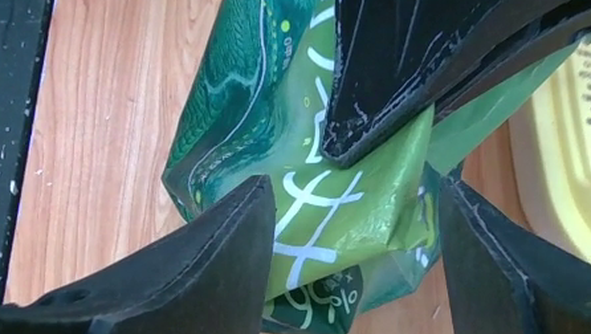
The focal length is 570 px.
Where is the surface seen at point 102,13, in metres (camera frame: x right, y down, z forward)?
(-0.116, -0.093, 0.352)

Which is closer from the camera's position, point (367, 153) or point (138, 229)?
point (367, 153)

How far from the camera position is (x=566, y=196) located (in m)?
0.278

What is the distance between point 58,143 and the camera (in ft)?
1.091

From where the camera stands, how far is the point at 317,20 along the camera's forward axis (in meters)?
0.202

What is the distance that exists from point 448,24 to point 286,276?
0.257 ft

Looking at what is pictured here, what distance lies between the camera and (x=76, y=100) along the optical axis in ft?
1.112

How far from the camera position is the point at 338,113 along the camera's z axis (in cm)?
16.9

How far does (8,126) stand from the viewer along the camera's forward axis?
329 mm

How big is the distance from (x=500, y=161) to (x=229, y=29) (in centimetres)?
21.0

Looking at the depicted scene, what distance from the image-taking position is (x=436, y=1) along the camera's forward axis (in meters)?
0.142

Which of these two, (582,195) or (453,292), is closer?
(453,292)

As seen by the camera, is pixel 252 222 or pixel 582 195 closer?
pixel 252 222

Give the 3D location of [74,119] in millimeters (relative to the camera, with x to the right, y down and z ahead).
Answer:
(-124, -27, 336)

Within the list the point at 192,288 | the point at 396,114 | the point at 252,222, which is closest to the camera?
the point at 192,288

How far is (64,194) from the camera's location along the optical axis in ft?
1.074

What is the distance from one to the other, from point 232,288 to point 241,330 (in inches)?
0.47

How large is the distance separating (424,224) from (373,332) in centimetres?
19.8

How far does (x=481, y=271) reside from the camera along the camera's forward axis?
3.75 inches

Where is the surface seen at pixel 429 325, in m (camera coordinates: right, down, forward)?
(0.081, 0.094, 0.339)

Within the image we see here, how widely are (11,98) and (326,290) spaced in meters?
0.248

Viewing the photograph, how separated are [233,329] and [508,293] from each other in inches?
2.00

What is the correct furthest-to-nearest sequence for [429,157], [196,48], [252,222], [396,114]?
[196,48] > [429,157] > [396,114] > [252,222]
